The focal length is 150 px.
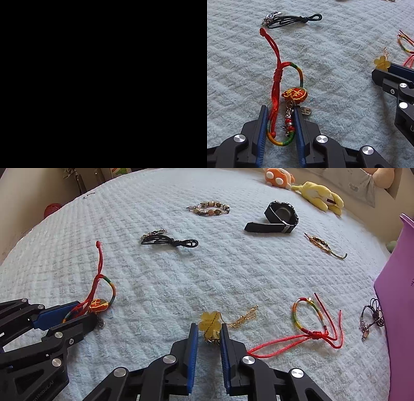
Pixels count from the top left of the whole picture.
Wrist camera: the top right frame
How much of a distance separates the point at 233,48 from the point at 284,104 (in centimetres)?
9.3

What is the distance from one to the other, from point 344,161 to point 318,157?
14mm

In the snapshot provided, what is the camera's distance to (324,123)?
12.5 centimetres

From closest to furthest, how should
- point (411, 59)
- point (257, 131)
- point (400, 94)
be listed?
point (257, 131)
point (400, 94)
point (411, 59)

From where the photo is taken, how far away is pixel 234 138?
7.3cm

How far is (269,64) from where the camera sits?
0.150 m

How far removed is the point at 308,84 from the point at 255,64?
0.189 ft

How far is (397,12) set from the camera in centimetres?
28.6

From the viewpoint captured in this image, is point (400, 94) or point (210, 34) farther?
point (210, 34)

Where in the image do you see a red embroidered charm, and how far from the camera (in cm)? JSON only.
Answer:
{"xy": [295, 93], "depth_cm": 12.7}

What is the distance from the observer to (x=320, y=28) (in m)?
0.195

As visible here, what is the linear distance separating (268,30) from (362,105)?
0.463 feet

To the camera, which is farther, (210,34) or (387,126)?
(210,34)

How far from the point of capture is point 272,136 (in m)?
0.108

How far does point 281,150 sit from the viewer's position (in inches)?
4.21

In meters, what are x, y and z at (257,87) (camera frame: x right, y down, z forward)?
(-0.048, 0.004, 0.133)

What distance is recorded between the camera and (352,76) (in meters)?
0.158

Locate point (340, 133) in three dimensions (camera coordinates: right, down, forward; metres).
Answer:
(0.026, 0.041, 0.122)
